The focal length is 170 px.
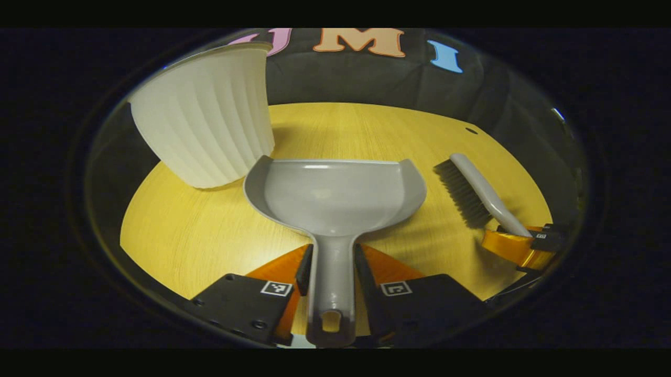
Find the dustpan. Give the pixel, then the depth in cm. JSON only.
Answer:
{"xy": [335, 193], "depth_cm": 19.0}

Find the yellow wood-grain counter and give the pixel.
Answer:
(199,235)

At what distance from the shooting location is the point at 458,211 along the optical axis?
171mm

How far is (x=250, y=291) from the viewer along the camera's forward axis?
61mm

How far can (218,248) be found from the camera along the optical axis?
14.1 cm

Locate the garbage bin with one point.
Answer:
(209, 120)

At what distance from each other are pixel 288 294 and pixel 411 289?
62 mm

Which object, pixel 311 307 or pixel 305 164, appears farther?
pixel 305 164

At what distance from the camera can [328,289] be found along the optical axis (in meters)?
0.100

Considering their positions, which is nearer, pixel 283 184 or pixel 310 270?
pixel 310 270

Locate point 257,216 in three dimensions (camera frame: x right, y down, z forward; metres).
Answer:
(-0.090, 0.034, 0.173)

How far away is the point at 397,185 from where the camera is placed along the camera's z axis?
7.73 inches

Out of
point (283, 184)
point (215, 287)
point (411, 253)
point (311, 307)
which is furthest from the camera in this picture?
point (283, 184)

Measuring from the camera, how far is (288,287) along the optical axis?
2.73 inches

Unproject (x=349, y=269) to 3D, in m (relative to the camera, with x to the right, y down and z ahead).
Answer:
(0.010, 0.067, 0.111)

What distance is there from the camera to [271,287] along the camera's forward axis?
0.067 meters

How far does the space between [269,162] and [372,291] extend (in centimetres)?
20.3

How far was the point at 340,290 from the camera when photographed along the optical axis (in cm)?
9.9

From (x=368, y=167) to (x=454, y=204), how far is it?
0.132m

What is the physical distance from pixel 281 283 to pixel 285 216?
0.336 feet
